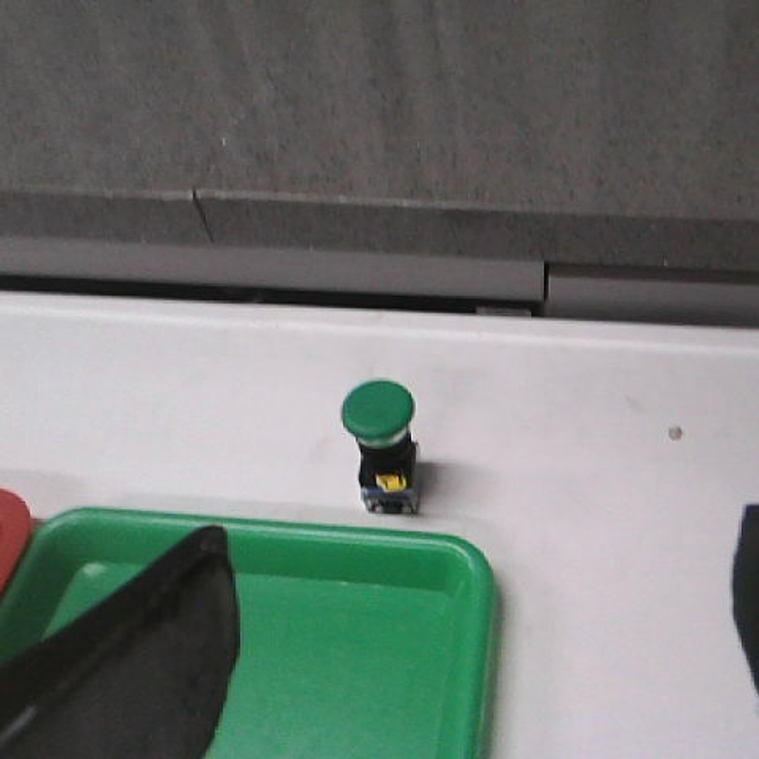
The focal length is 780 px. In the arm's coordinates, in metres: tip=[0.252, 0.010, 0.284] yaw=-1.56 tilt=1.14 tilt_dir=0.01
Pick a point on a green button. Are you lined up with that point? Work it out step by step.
Green button: pixel (381, 435)
Spot straight below the gripper: below the image
Offset right in the image ≈ -0.056 m
Offset up in the image ≈ 0.191 m
Image right, in the arm's axes = (cos(yaw), sin(yaw)) = (cos(-1.56), sin(-1.56)) = (0.011, -1.000)
Image up, in the arm's axes = (-sin(yaw), cos(yaw)) = (1.000, 0.011)
Move = offset right × image right + offset up × image up = -0.056 × (0.011, -1.000) + 0.191 × (1.000, 0.011) = (0.190, 0.058) m
Target = tip + move = (0.252, 0.010) + (0.190, 0.058) = (0.442, 0.068) m
Distance to move = √(0.190² + 0.058²) = 0.199 m
Lined up (within 0.02 m)? 0.199 ≥ 0.02, so no
